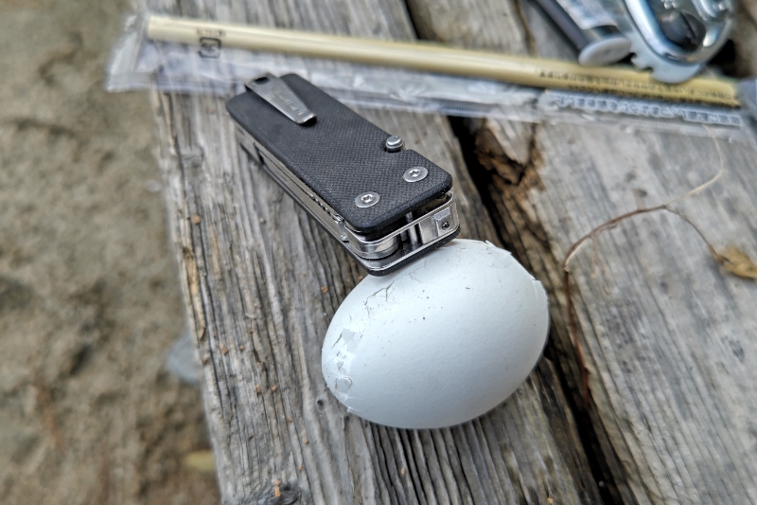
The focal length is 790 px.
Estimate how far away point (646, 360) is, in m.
0.205
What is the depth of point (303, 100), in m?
0.220
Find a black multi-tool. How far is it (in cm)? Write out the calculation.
Position in the image: (345, 172)
Edge pixels: (243, 93), (440, 244)
Span in pixels = sqrt((440 - 243)**2 + (244 - 93)**2) = 248 px
Actual span ~ 6.1 cm
Distance from the camera = focal length * actual span / span in pixels = 790 * 6.1 / 248 = 19.4 cm
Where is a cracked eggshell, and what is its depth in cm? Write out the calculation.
Position in the image: (436, 338)
Edge pixels: (328, 386), (542, 291)
Span in pixels = sqrt((542 - 328)**2 + (386 - 291)**2) = 234 px
Actual span ~ 5.4 cm
Distance from the camera = focal length * actual span / span in pixels = 790 * 5.4 / 234 = 18.2 cm
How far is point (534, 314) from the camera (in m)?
0.188
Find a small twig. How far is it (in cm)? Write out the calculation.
Position in the image: (607, 226)
Edge pixels: (568, 329), (715, 139)
Span in pixels = sqrt((715 - 568)**2 + (329 - 139)**2) = 240 px
Actual span ~ 6.7 cm
Distance from the camera = focal length * actual span / span in pixels = 790 * 6.7 / 240 = 22.1 cm
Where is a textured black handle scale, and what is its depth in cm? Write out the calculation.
Position in the image: (340, 155)
Edge pixels: (236, 97), (425, 203)
Span in pixels = sqrt((425 - 236)**2 + (203 - 97)**2) = 217 px
Actual span ~ 5.5 cm
Distance from the camera = focal length * actual span / span in pixels = 790 * 5.5 / 217 = 20.0 cm
